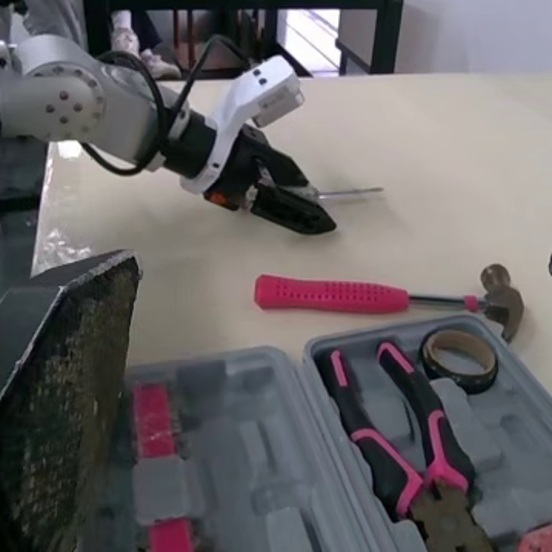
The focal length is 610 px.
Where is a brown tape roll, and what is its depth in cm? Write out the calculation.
Position in the image: (454, 340)
Endpoints: (423, 341), (496, 375)
Span in pixels = √((496 - 423)² + (375 - 341)²) = 81 px
Real span ≈ 4.3 cm
Depth = focal length × real span / span in pixels = 610 × 4.3 / 81 = 32.4 cm
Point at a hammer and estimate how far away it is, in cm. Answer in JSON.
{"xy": [277, 292], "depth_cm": 38.7}
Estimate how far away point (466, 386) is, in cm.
32.4
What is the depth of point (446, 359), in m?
0.346
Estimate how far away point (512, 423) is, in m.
0.310
